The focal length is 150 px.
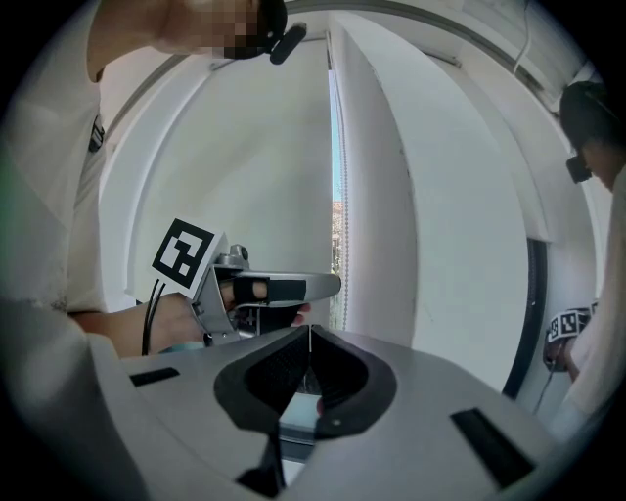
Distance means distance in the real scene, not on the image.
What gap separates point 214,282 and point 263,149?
1.073ft

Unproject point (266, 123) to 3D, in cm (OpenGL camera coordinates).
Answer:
(-12.1, 33.6, -30.4)

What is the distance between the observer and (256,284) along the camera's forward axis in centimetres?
12.6

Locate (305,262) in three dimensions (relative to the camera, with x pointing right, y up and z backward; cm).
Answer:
(-1.2, -1.8, -25.1)

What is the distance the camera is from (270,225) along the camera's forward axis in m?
0.268

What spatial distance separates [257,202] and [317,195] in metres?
0.120

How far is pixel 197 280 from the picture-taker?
100 millimetres

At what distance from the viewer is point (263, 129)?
0.992ft

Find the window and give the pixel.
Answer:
(337, 250)

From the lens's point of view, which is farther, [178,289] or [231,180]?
[231,180]

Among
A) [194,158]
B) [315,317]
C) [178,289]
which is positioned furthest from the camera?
[194,158]

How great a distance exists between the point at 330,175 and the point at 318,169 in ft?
0.091

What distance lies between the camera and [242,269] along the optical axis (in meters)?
0.127

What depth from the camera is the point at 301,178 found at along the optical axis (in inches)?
10.67

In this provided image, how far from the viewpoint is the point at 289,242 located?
0.260m

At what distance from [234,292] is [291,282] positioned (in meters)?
0.054

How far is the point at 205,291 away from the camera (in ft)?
0.336

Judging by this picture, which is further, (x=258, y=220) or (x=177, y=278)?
(x=258, y=220)
